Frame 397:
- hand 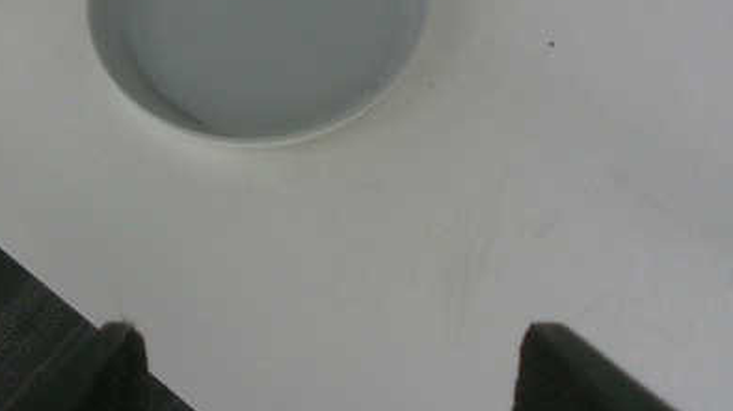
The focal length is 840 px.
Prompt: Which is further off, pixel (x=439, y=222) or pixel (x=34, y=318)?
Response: pixel (x=34, y=318)

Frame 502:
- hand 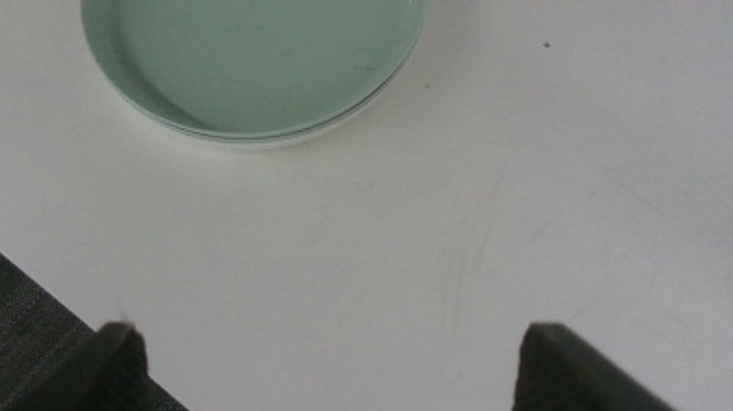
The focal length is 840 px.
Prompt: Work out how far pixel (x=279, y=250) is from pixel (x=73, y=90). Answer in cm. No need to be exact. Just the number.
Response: 15

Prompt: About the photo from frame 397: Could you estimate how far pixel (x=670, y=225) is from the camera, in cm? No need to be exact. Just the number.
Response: 41

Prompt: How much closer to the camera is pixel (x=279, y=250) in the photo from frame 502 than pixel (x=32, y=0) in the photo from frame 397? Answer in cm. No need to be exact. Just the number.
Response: 6

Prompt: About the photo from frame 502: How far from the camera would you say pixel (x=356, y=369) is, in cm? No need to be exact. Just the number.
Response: 38

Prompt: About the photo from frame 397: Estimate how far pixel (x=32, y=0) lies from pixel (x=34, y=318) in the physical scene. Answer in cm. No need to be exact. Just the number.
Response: 81

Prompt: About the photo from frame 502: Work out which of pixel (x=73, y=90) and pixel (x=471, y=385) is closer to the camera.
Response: pixel (x=471, y=385)

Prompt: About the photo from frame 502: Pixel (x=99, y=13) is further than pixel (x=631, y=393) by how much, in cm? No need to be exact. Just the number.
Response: 34

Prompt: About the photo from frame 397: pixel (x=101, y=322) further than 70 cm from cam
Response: No

